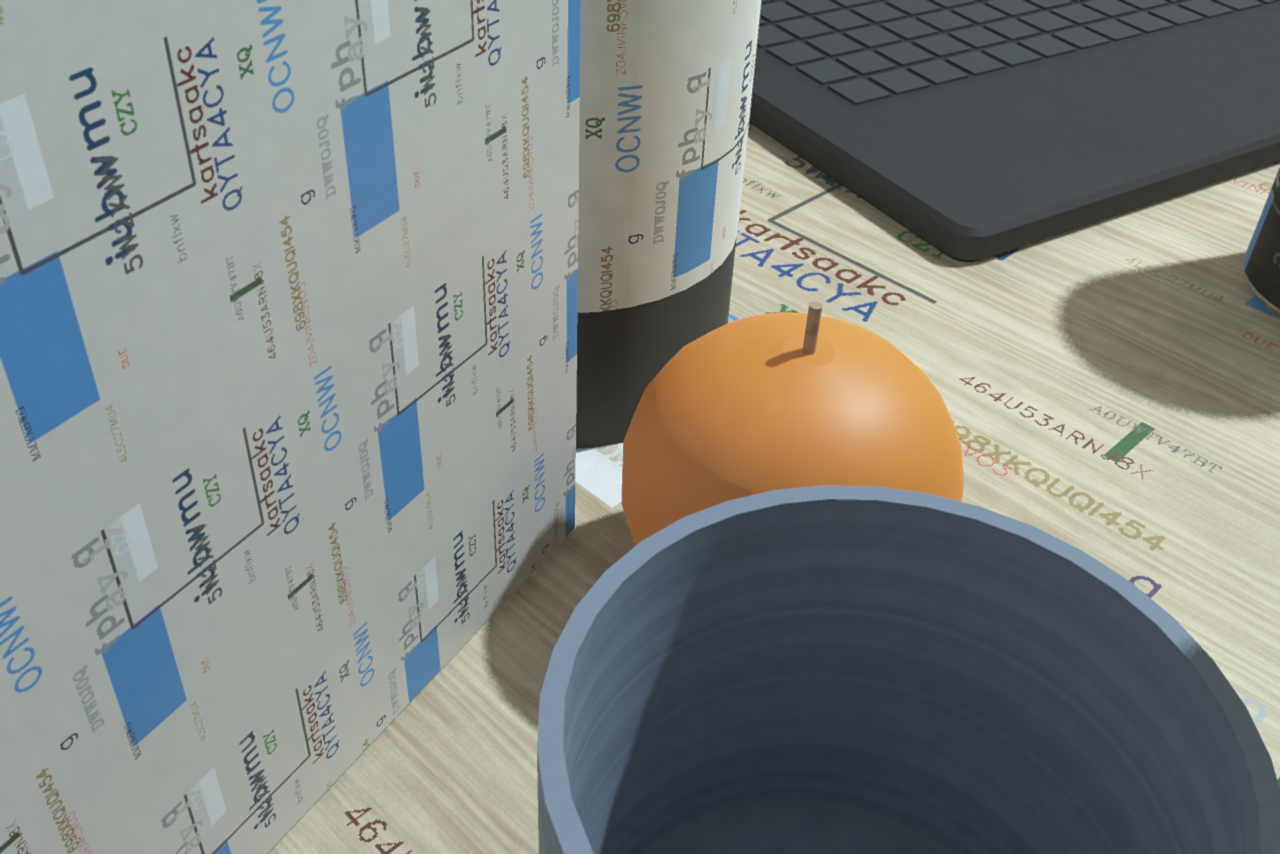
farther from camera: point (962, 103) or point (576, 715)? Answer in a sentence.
Of point (962, 103) and point (576, 715), the one farther from the camera is point (962, 103).
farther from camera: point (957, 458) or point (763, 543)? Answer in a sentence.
Of point (957, 458) and point (763, 543), the one farther from the camera is point (957, 458).
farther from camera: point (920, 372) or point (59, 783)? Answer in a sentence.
Of point (920, 372) and point (59, 783), the one farther from the camera is point (920, 372).
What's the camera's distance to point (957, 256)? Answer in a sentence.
Seen from the camera, point (957, 256) lies at a depth of 383 millimetres.
